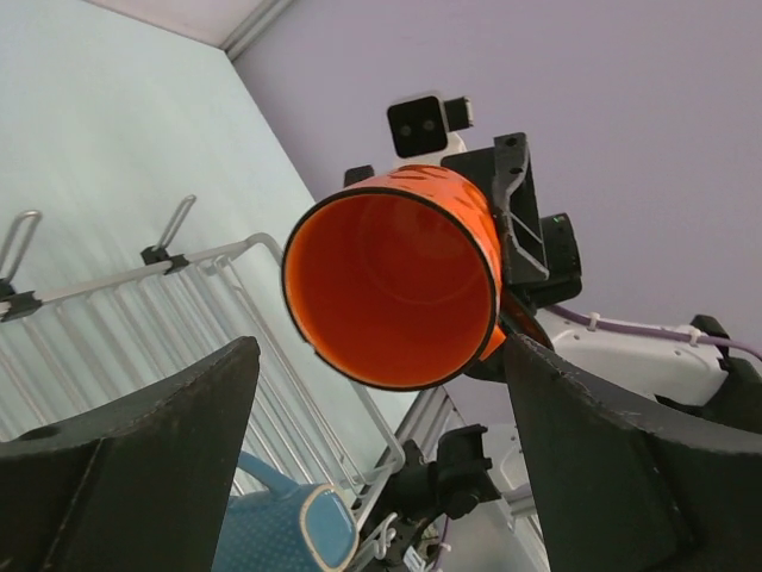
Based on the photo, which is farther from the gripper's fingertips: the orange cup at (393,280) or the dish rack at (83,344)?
The dish rack.
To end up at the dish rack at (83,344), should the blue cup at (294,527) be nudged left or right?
Left.
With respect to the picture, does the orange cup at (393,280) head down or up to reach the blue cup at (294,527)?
Down.
